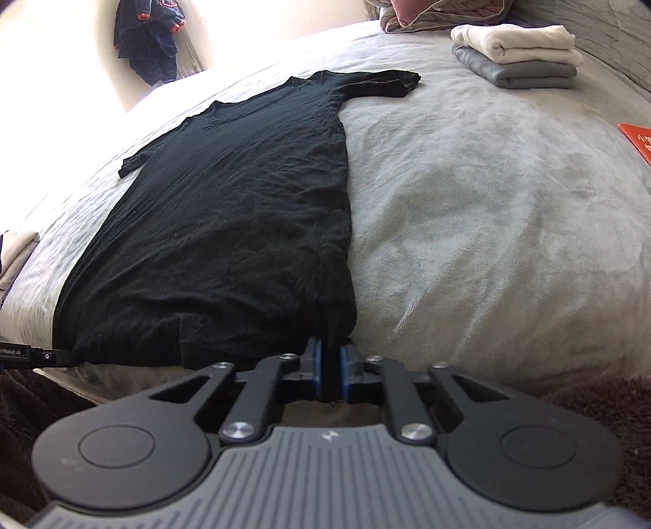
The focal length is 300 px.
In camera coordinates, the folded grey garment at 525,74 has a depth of 29.6 cm.
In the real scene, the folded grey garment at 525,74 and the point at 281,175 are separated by 38.1 cm, point to point.
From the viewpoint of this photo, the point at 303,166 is 27.3 cm away.
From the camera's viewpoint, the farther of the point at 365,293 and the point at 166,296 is the point at 166,296.
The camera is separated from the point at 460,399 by 6.6 cm.
